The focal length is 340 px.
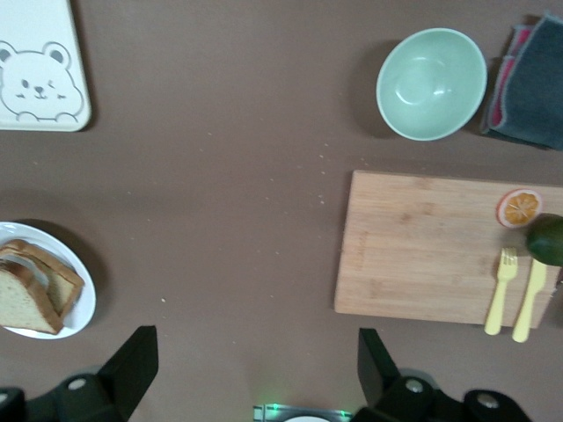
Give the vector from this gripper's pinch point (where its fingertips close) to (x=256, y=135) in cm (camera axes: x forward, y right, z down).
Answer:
(30.4, -2.7, -16.5)

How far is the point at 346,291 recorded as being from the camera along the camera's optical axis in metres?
0.539

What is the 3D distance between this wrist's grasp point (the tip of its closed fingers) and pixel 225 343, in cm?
49.2

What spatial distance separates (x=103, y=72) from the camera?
0.448 meters

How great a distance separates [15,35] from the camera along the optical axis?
434 mm

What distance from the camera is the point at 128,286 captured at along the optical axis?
0.579 meters

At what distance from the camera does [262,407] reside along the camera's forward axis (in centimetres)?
67.2

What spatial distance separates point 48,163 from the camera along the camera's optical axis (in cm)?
50.3

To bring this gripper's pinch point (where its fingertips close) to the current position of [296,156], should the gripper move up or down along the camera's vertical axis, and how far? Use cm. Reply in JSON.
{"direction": "up", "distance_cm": 13.8}

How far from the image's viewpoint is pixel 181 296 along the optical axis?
580 mm

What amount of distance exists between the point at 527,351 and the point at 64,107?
82.4cm

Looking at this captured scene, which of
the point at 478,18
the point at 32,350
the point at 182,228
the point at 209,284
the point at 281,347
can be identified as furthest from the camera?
the point at 32,350

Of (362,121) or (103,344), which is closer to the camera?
(362,121)

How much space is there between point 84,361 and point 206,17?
0.651 metres

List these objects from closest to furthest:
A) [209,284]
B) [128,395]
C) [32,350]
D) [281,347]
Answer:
[128,395], [209,284], [281,347], [32,350]

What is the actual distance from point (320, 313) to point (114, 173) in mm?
394

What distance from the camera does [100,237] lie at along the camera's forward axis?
0.546 meters

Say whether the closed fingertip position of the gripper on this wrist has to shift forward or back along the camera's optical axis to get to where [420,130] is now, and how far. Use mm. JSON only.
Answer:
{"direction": "forward", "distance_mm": 250}

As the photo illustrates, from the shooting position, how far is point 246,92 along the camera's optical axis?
0.447m

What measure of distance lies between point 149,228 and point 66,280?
0.159 meters

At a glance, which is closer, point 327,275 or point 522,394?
point 327,275

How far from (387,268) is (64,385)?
1.554 feet

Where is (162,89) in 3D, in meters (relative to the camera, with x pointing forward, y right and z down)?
(0.452, -0.162, -0.165)

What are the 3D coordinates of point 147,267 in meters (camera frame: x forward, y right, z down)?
(0.562, -0.226, 0.092)

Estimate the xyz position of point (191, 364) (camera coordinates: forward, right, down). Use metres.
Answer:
(0.639, -0.174, 0.287)

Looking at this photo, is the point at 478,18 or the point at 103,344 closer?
the point at 478,18

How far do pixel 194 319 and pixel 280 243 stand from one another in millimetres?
217
